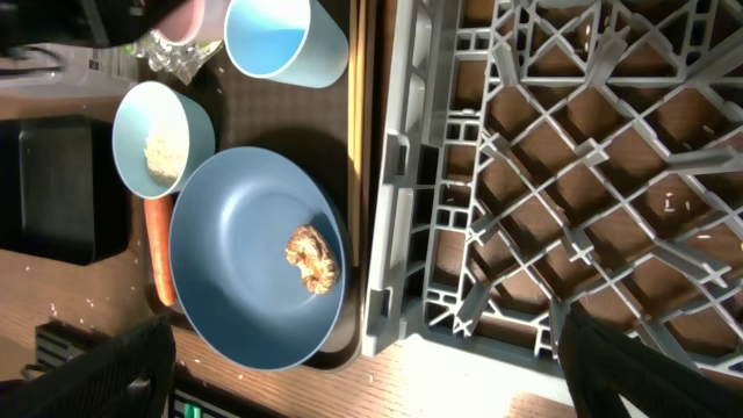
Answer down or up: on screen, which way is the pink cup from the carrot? Up.
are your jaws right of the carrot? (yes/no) Yes.
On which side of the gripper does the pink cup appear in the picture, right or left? Left.
